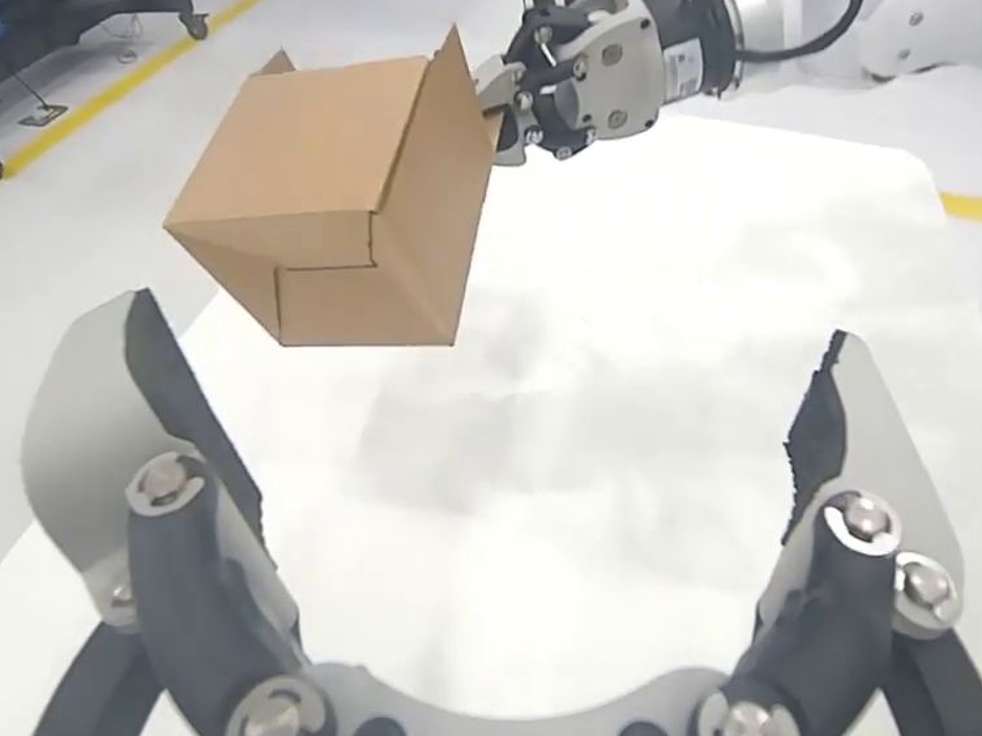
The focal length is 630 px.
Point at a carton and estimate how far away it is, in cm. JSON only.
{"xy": [331, 217], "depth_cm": 19.1}
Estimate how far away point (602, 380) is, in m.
0.44
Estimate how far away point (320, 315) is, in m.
0.24
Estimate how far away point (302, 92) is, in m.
0.23
